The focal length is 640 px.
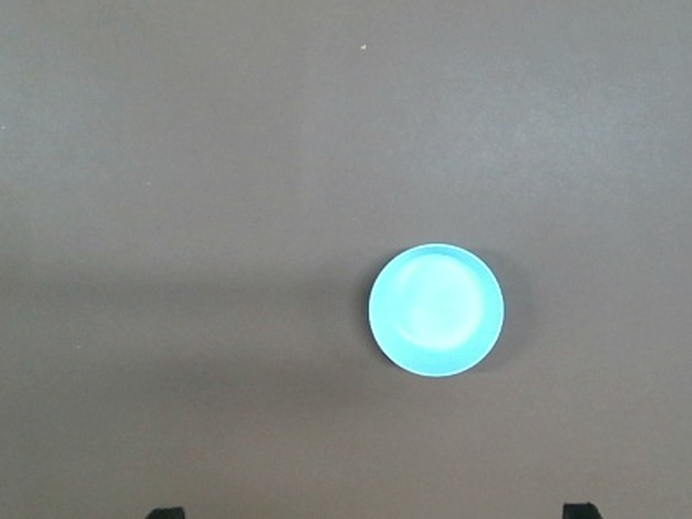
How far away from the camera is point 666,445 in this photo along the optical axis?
594 mm

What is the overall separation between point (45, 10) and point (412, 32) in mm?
341

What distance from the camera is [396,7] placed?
58.7cm

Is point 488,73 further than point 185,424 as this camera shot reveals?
No

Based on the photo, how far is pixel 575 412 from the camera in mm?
603

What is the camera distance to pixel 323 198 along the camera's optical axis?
24.16 inches

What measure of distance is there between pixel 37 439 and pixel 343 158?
1.383 feet

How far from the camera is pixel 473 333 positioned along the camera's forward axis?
589mm

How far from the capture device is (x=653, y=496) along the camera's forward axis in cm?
60.0

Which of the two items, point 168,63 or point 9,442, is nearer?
point 168,63

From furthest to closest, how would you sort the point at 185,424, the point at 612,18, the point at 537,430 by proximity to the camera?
the point at 185,424 > the point at 537,430 > the point at 612,18

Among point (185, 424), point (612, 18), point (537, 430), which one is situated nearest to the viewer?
point (612, 18)

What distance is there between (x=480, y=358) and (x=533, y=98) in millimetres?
245

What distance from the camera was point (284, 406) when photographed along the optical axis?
25.17 inches

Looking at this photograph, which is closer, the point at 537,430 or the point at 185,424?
the point at 537,430

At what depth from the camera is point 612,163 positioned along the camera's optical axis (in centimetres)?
57.5

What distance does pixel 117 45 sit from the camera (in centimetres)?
62.4

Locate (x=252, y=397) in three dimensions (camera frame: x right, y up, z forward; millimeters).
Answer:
(-91, -138, 642)

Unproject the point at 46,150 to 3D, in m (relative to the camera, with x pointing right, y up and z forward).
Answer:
(-0.282, 0.103, 0.643)

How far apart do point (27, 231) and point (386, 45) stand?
38.9 cm

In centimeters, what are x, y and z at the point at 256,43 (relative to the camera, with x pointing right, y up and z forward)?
(-8.1, 19.8, 60.7)

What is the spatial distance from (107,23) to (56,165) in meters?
0.142

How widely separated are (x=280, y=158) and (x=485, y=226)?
203mm
